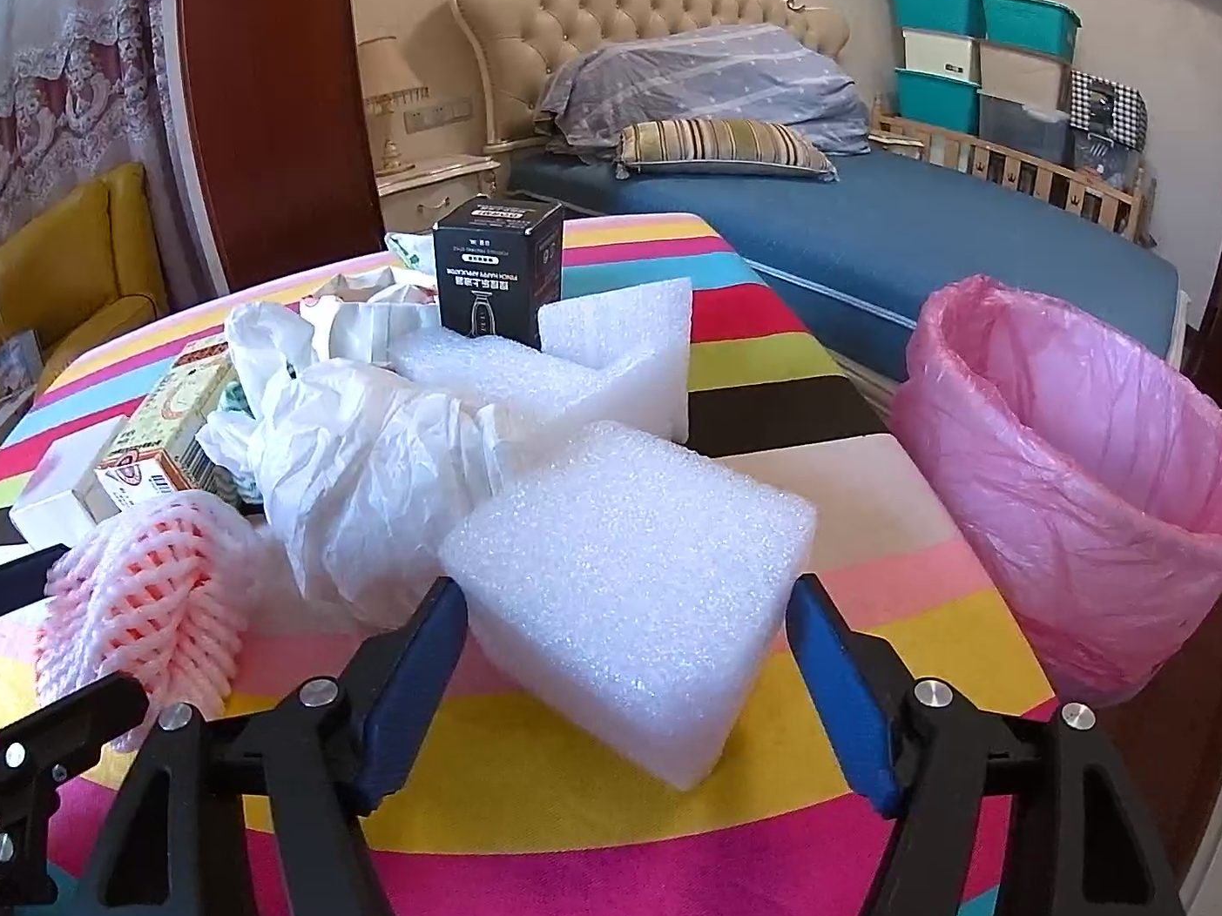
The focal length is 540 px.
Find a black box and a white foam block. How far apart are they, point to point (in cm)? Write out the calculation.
Black box: at (495, 251), depth ≈ 18.0 cm
White foam block: at (631, 576), depth ≈ 10.7 cm
Gap in the image plane ≈ 10.9 cm
Depth gap = 18.0 − 10.7 = 7.3 cm
Straight-line distance = √(gap in the image plane² + depth gap²) = √(10.9² + 7.3²) = 13.1 cm
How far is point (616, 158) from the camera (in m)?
1.27
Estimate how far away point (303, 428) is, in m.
0.12
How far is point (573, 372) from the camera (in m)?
0.16
